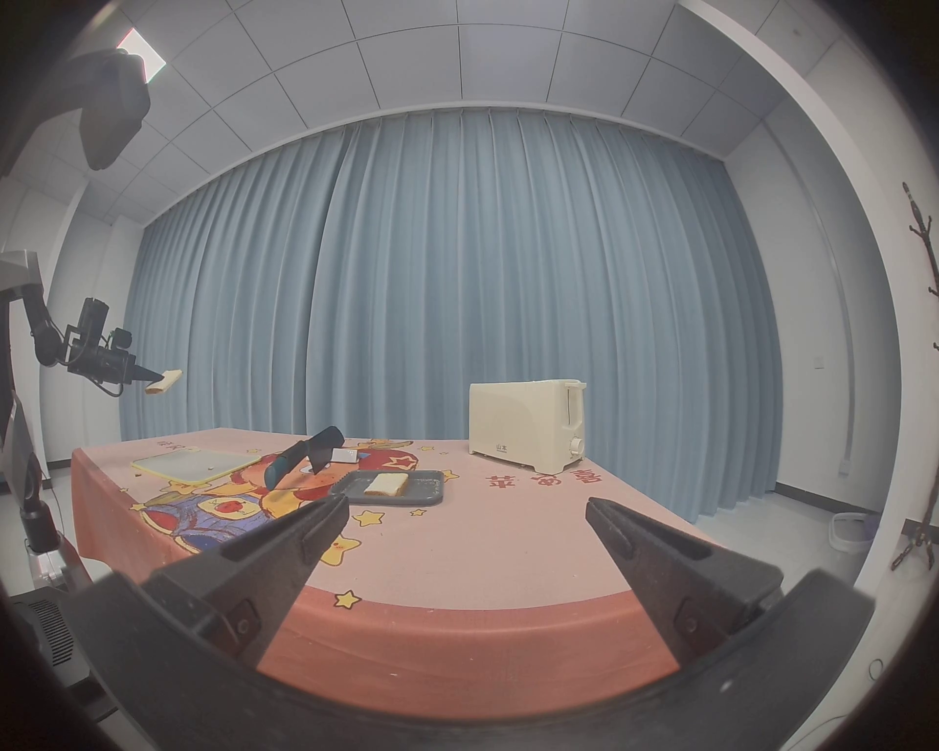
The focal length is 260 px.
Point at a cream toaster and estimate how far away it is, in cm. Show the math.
Pixel: (529, 423)
Edge pixels: (527, 382), (527, 465)
Span in the image = 465 - 382 = 83 px
True span ≈ 14.5 cm
Distance = focal length * true span / span in the image = 260 * 14.5 / 83 = 45.4 cm
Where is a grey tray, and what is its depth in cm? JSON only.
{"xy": [425, 483], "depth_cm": 36.4}
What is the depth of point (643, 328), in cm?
117.2
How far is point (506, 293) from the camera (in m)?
1.190
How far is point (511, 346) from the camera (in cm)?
118.5
